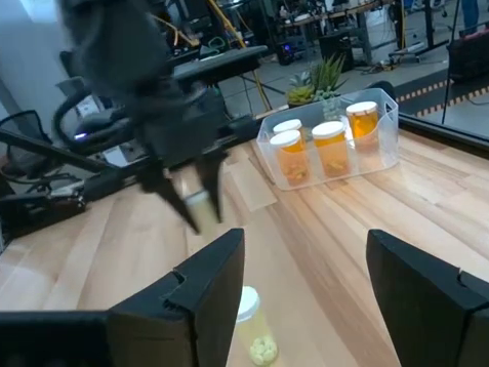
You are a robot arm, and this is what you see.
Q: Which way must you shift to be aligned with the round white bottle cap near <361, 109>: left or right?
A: Right, I think.
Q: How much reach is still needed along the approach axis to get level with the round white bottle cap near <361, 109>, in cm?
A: Approximately 41.4 centimetres.
